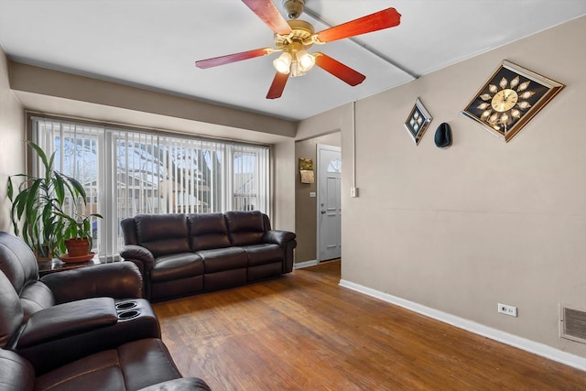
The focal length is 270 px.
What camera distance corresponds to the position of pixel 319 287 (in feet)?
12.6

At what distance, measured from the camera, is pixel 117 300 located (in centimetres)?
198

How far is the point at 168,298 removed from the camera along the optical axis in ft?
10.9

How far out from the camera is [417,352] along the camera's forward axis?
7.25 feet

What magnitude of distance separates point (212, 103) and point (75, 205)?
2.20 metres

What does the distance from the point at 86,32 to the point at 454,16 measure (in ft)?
9.42

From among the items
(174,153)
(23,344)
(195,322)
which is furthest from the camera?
(174,153)

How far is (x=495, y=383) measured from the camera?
6.04ft

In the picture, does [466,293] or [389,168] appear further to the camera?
[389,168]

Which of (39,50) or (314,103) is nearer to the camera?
(39,50)

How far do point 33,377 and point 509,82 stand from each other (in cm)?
364

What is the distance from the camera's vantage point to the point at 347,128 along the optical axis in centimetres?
391

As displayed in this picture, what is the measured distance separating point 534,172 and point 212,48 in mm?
2935

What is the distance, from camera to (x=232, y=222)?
4414 millimetres

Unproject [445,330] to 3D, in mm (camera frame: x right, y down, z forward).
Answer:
(1440, 1271, 2586)

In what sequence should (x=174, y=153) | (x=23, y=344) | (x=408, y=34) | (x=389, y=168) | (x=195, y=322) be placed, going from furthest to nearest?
(x=174, y=153)
(x=389, y=168)
(x=195, y=322)
(x=408, y=34)
(x=23, y=344)

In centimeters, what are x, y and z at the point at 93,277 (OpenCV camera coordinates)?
(-146, 61, 201)

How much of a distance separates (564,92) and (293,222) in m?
3.73

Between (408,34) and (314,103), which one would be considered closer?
(408,34)

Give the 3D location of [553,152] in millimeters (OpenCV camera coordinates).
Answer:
(2052, -339, 2156)

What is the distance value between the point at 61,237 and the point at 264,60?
2.69 m

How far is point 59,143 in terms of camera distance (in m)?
3.47

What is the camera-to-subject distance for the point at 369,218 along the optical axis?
3578 mm
